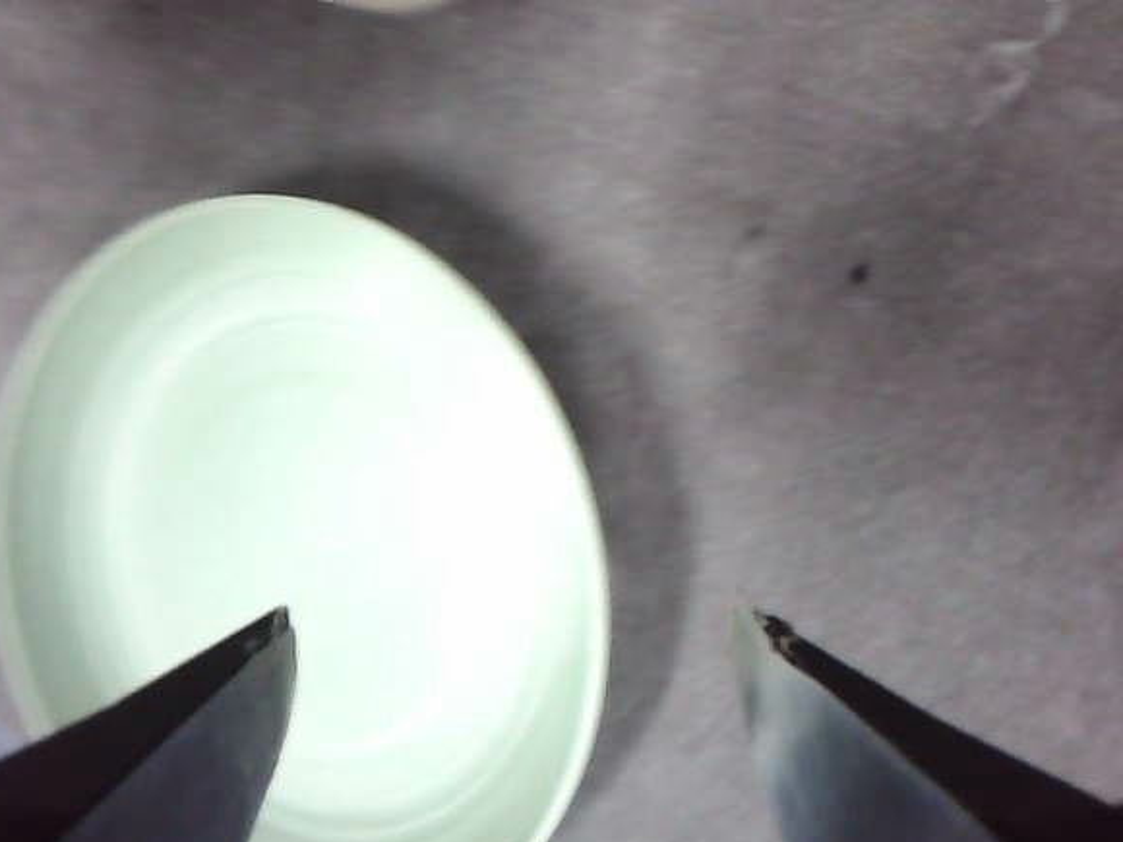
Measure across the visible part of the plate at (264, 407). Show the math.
Actual size: about 19.9 cm
Edges: (39, 317), (571, 797)
Apparent size = sqrt((571 - 39)^2 + (797 - 317)^2) = 717 px
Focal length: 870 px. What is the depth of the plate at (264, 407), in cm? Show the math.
Depth = focal length * actual size / apparent size = 870 * 19.9 / 717 = 24.1 cm
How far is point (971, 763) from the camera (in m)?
0.09
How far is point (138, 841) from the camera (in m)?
0.09
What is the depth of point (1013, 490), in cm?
18.0
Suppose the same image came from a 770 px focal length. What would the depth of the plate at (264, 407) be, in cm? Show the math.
Depth = focal length * actual size / apparent size = 770 * 19.9 / 717 = 21.4 cm
